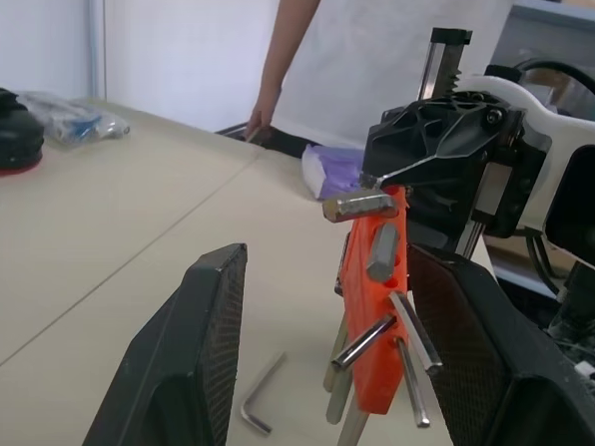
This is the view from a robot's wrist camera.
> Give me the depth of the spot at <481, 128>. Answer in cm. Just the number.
14.3
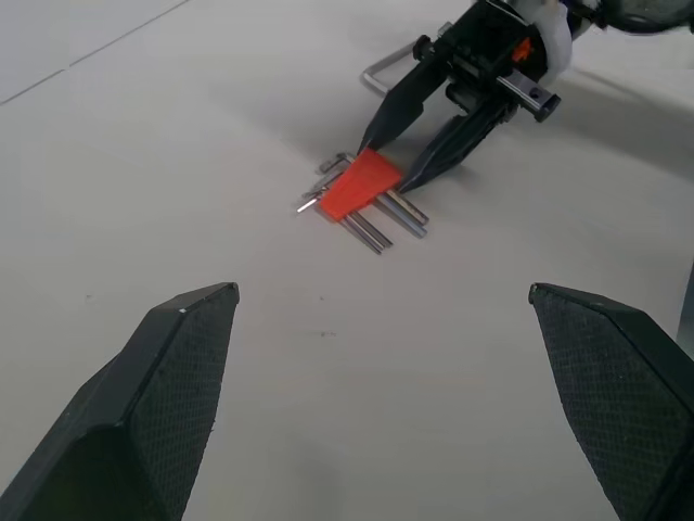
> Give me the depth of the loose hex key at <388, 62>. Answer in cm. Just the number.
29.8
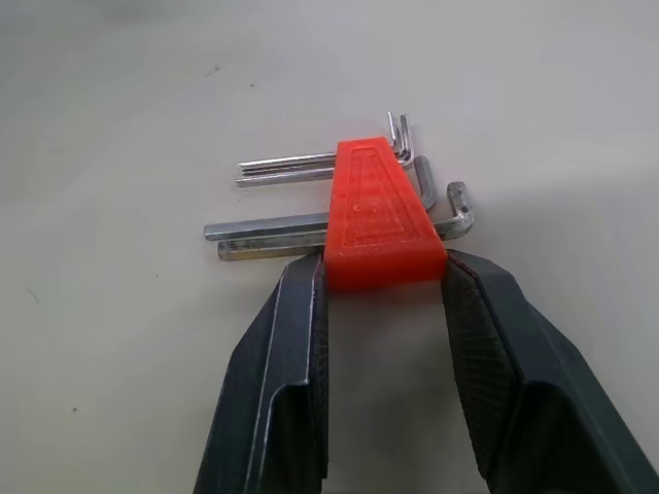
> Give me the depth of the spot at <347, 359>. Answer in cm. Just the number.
9.4
